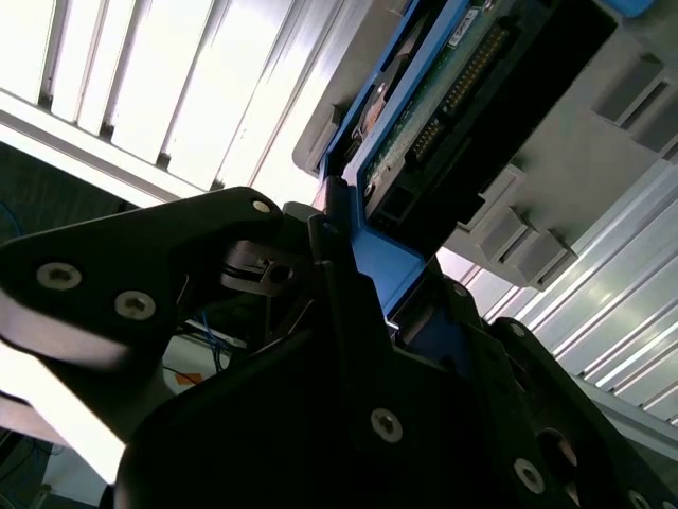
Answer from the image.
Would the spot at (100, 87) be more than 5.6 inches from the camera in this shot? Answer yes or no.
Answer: Yes.
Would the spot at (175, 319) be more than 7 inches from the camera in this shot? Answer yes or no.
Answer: No.
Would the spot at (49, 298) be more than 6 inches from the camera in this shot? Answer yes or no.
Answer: No.
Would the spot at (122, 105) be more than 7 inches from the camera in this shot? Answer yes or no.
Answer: Yes.
